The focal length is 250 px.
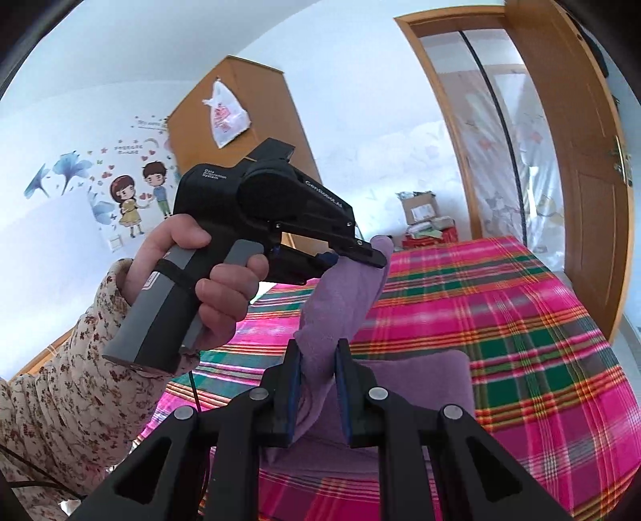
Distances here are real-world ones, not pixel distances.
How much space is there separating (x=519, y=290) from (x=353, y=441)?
1.445ft

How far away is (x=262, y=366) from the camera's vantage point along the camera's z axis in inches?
16.04

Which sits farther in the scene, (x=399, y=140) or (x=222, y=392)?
(x=399, y=140)

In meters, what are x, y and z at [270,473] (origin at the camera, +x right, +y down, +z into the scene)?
(-0.051, 0.208, 0.203)

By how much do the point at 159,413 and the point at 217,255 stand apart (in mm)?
397

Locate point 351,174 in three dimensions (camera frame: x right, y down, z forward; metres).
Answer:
(0.228, -0.733, 1.574)

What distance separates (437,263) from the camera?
560 millimetres

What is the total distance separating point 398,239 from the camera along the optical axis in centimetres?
161.1

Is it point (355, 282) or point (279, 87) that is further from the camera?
point (279, 87)

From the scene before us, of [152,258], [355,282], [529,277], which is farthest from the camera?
[529,277]

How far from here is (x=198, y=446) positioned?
57mm

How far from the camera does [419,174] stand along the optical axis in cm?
135.0

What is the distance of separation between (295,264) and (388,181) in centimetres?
148.5

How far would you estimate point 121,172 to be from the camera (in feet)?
3.844

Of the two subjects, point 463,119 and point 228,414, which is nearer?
point 228,414

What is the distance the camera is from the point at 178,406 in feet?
1.153

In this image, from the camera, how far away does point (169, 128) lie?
139.5 cm

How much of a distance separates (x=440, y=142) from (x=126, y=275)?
160.5 centimetres

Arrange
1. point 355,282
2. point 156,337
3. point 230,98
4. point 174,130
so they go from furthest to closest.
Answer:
point 174,130
point 230,98
point 355,282
point 156,337

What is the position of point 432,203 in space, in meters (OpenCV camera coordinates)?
(0.679, -0.460, 1.294)

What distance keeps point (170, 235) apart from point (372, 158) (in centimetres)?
159.0

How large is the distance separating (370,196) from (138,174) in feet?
5.492

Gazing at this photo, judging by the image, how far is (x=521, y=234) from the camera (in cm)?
134.5
